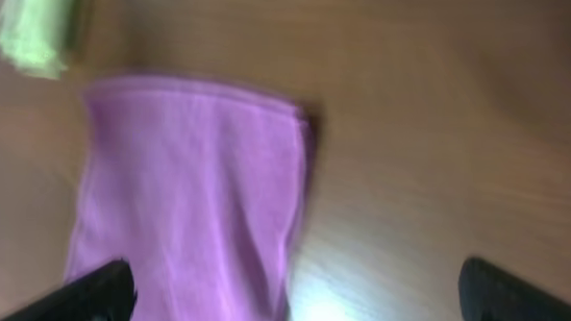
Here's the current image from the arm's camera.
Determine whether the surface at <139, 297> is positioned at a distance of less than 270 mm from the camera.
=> no
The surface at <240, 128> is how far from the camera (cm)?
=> It's roughly 29.3 cm from the lens.
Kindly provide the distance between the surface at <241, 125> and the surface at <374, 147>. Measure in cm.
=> 11.8 cm
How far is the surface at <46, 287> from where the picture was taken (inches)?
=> Around 17.6 in.
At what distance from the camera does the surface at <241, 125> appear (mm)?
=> I'd say 293 mm.
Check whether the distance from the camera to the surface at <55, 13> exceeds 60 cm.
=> no
